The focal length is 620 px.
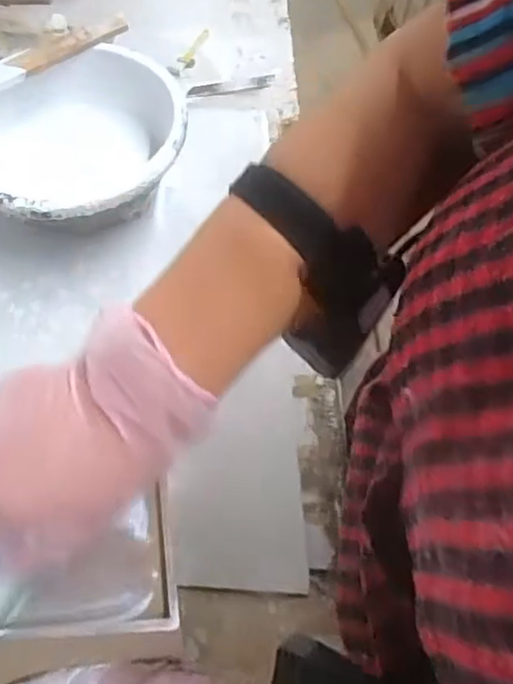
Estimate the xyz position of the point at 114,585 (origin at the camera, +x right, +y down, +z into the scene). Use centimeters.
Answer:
(-7.3, 11.5, 33.7)

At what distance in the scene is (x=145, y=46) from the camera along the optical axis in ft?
2.32

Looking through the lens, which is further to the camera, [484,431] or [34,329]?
[34,329]

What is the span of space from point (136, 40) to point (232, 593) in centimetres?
60.6

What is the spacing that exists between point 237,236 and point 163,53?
51.9 cm

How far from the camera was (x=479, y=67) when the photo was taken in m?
0.23

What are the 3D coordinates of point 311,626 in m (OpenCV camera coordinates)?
(0.027, 0.165, 0.448)

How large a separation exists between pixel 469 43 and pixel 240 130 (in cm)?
43.5

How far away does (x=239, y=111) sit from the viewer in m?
0.66

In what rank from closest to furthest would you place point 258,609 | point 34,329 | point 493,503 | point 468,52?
point 493,503 → point 468,52 → point 258,609 → point 34,329

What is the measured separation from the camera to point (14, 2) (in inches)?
29.43

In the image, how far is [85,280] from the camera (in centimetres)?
53.6

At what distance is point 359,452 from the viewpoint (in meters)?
0.39

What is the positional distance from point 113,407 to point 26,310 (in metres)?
0.27

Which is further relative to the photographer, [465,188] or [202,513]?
[202,513]

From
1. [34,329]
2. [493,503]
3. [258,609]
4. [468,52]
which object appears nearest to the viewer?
[493,503]

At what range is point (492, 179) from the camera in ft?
0.71

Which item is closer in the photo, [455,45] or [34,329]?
[455,45]

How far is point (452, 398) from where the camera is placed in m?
0.21

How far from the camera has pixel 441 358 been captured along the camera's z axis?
0.712ft

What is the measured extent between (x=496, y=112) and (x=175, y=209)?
385 mm

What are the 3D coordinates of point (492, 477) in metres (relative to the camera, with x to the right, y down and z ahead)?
(0.058, 0.031, 0.186)

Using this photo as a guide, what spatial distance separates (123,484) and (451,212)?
0.17 metres
